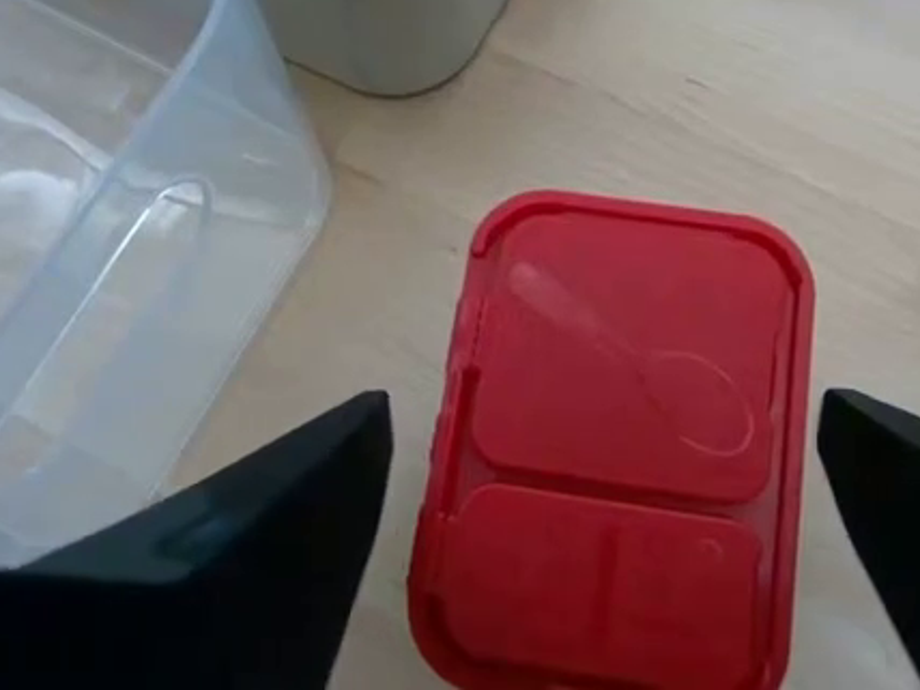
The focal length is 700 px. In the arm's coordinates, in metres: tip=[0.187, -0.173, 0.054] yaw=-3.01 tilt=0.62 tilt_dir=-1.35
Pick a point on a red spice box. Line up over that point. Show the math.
Red spice box: at (617, 443)
Where the gripper would land: (604, 424)
Offset right in the image ~ 0.000 m
Offset up in the image ~ -0.004 m
Image right, in the arm's axes = (cos(yaw), sin(yaw)) = (cos(-3.01), sin(-3.01)) = (-0.991, -0.131)
Image up, in the arm's axes = (-sin(yaw), cos(yaw)) = (0.131, -0.991)
Move = offset right * image right + offset up * image up = 0.000 * (-0.991, -0.131) + (-0.004) * (0.131, -0.991) = (-0.001, 0.004) m
New position = tip + move = (0.187, -0.173) + (-0.001, 0.004) = (0.186, -0.169) m
Distance to move = sqrt((-0.001)**2 + 0.004**2) = 0.004 m
Lined up before the move (within 0.02 m)? 0.004 < 0.02, so yes
